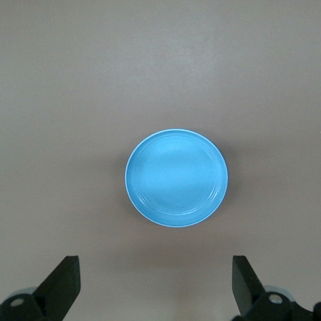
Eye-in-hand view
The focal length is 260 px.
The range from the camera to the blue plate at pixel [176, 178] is 51.6 cm.
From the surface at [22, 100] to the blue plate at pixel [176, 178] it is 33.1 cm.
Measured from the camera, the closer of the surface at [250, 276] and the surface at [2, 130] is the surface at [250, 276].
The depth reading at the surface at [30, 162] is 53.3 cm.
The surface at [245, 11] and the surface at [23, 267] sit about 69.2 cm from each other.
